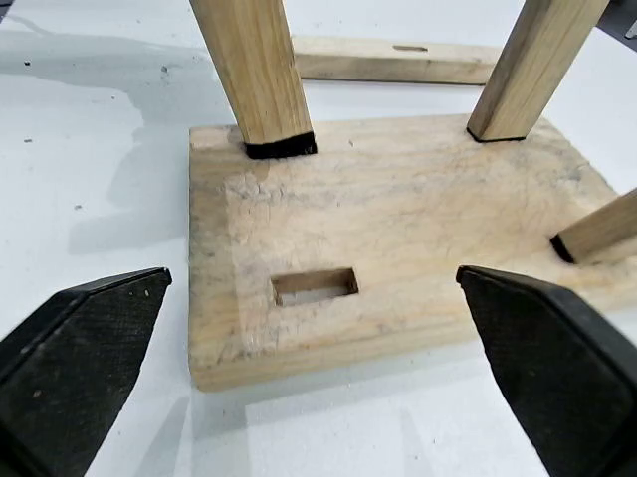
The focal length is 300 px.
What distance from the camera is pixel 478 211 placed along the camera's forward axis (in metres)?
0.158

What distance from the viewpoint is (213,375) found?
0.363ft

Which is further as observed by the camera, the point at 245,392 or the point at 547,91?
the point at 547,91

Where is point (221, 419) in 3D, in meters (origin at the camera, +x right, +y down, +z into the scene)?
(-0.038, 0.065, 0.120)

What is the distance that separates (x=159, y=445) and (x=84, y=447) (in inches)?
2.35

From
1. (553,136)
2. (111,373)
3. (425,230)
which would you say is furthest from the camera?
(553,136)

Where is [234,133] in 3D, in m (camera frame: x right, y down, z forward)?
(-0.050, -0.075, 0.184)

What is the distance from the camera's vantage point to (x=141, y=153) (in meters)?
0.196

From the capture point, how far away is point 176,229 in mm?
165

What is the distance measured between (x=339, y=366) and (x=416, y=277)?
0.051 meters

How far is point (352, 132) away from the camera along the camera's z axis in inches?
7.50

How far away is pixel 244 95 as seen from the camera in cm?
15.2

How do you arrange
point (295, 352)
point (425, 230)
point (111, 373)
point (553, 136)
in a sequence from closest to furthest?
1. point (111, 373)
2. point (295, 352)
3. point (425, 230)
4. point (553, 136)

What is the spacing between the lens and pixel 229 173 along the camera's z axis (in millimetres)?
163

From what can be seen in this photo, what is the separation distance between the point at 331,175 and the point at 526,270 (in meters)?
0.105

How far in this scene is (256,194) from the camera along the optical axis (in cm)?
15.5

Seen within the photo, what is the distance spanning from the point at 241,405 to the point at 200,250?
0.220 feet

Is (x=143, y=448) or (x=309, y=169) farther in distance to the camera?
(x=309, y=169)

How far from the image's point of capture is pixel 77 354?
2.43 inches

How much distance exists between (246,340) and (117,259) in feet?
0.293

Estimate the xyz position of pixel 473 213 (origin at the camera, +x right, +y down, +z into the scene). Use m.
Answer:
(0.081, -0.023, 0.157)

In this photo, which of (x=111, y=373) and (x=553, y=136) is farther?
(x=553, y=136)
